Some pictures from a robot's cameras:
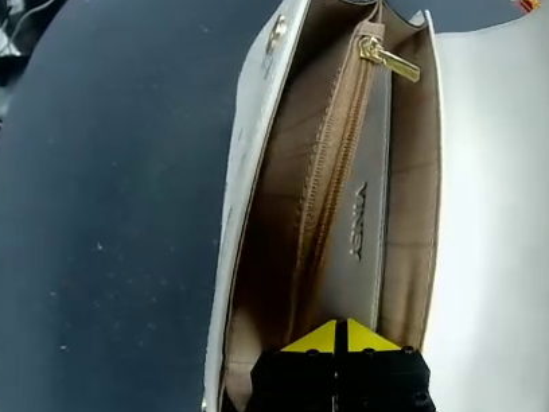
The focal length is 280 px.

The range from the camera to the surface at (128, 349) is 164mm.
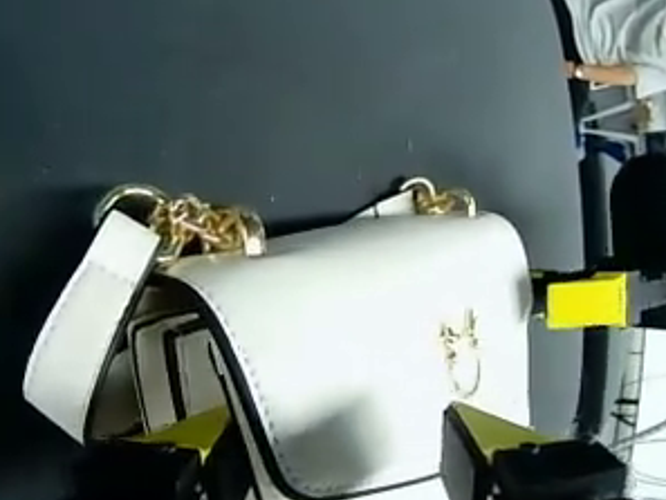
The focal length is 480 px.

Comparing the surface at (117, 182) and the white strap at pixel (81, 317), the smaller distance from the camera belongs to the white strap at pixel (81, 317).
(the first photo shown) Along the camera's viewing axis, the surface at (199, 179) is 189mm out.
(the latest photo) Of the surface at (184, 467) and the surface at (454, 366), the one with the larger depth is the surface at (454, 366).
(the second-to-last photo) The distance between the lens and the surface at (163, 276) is 176mm.
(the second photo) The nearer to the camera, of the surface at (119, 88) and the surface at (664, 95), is the surface at (119, 88).
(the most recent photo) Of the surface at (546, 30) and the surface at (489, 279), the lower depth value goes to the surface at (489, 279).
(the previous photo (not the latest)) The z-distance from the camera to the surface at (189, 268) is 179mm.
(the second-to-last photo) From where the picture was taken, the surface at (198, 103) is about 195mm away.
